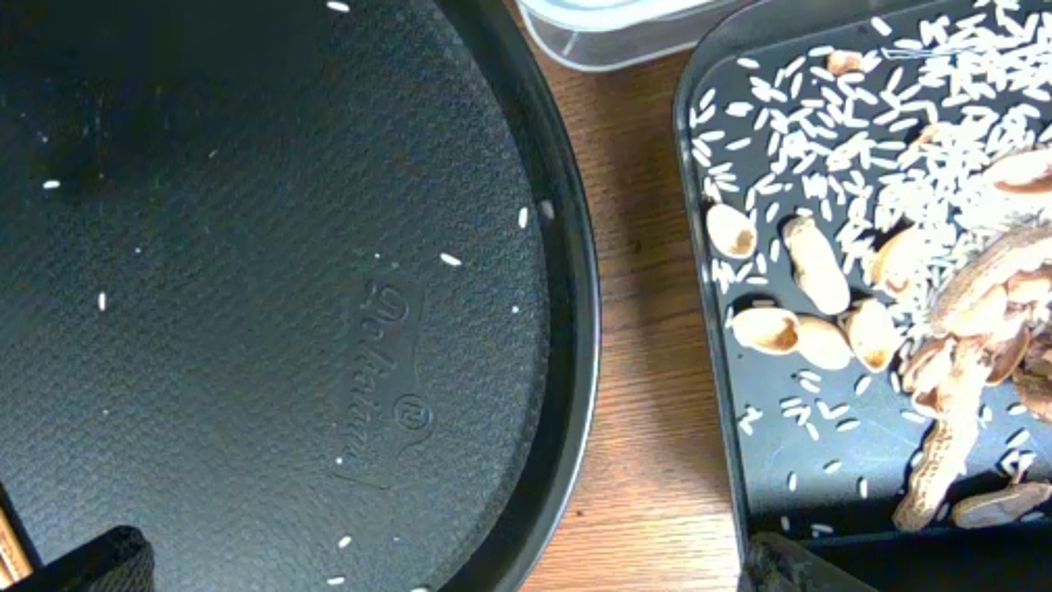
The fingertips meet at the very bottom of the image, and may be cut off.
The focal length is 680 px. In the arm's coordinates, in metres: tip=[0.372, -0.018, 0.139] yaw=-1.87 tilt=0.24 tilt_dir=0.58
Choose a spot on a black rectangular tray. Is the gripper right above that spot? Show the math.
Black rectangular tray: pixel (928, 568)
Where the gripper would land: (523, 309)
Error right in the image ≈ 0.134 m
Error up in the image ≈ -0.078 m
Image right, in the arm's axes = (cos(yaw), sin(yaw)) = (cos(-1.87), sin(-1.87)) = (-0.295, -0.956)
Image up, in the arm's axes = (-sin(yaw), cos(yaw)) = (0.956, -0.295)
Move = error right × image right + error up × image up = 0.134 × (-0.295, -0.956) + (-0.078) × (0.956, -0.295) = (-0.114, -0.105) m
Goal = tip + move = (0.372, -0.018) + (-0.114, -0.105) = (0.258, -0.123) m
Distance to move = √((-0.114)² + (-0.105)²) = 0.155 m
Lined up (within 0.02 m)? 0.155 ≥ 0.02, so no
